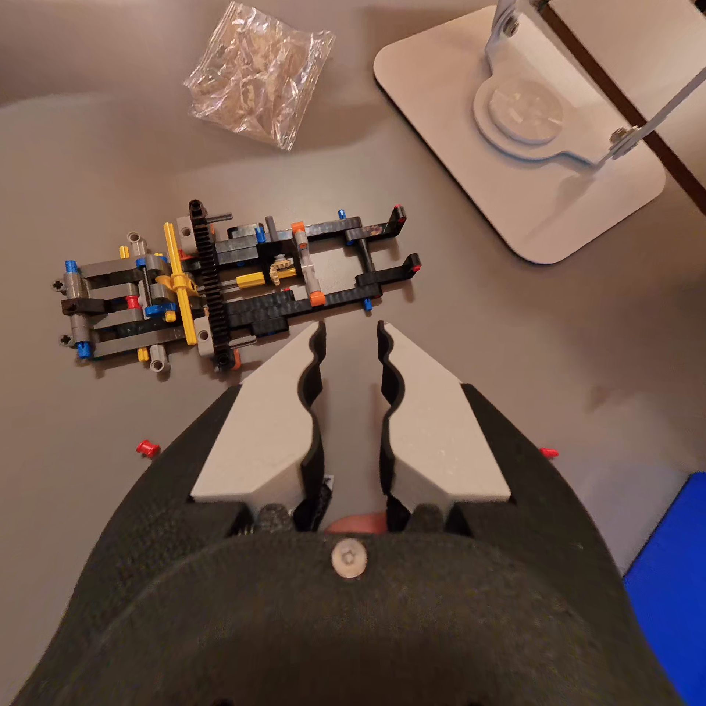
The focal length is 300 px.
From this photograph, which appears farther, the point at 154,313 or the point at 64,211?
the point at 64,211

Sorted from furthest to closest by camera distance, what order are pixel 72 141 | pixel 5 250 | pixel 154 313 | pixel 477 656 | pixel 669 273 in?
pixel 669 273, pixel 72 141, pixel 5 250, pixel 154 313, pixel 477 656

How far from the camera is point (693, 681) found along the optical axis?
12.0 cm

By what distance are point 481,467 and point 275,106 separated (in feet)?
0.92

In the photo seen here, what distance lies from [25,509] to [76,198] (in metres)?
0.19

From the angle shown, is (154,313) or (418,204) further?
(418,204)

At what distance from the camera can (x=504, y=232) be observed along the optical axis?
0.22m

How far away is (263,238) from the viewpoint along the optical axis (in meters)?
0.18

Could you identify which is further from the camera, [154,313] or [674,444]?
[674,444]

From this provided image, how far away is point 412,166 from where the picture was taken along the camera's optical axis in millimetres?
227

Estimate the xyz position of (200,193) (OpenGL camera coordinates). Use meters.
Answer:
(-0.105, 0.109, -0.203)

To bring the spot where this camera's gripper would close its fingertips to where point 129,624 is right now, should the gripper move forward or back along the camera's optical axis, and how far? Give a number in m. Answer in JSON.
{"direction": "back", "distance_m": 0.110}

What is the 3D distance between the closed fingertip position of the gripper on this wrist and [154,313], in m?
0.11

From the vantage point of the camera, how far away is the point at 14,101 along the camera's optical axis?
203 millimetres

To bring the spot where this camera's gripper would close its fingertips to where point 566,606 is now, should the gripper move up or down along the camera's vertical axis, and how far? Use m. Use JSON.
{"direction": "down", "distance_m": 0.053}

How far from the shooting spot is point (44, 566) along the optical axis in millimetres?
148

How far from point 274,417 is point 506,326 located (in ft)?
0.59

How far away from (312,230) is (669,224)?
287 mm

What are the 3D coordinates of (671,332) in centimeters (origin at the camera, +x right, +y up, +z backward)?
(23.3, 1.5, -21.7)

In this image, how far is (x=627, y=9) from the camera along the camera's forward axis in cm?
29.6

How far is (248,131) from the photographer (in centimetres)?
21.8

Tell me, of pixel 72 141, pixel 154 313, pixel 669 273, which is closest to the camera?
pixel 154 313

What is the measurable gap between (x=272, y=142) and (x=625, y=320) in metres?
0.29

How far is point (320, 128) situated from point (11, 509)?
302 millimetres

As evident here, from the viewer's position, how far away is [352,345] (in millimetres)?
191

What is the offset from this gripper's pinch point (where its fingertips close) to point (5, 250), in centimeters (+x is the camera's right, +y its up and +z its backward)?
(-21.3, 4.8, -2.8)

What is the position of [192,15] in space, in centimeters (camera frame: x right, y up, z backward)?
(-12.8, 26.9, -23.6)
